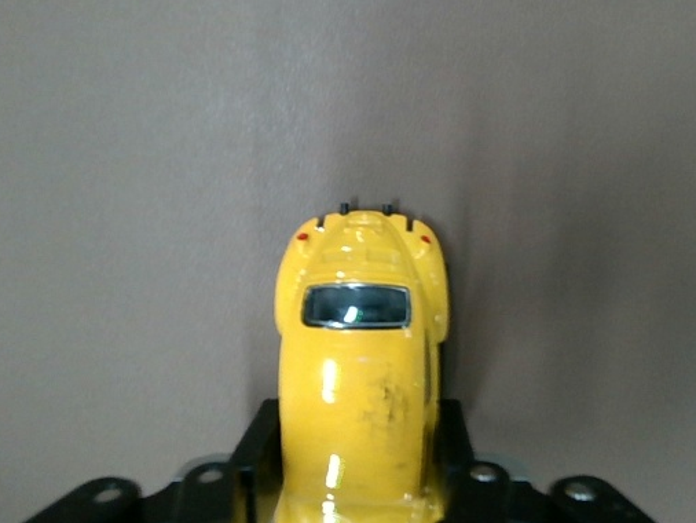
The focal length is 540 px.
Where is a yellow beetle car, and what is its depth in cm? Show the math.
Position in the image: (363, 274)
Edges: (279, 377), (438, 377)
Apparent size = 438 − 279 = 159 px
Actual size ≈ 4.0 cm
Distance from the camera = focal length × actual size ÷ apparent size = 540 × 4.0 ÷ 159 = 13.6 cm
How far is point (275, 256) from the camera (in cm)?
15.1
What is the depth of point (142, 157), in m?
0.15
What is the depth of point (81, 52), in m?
0.14
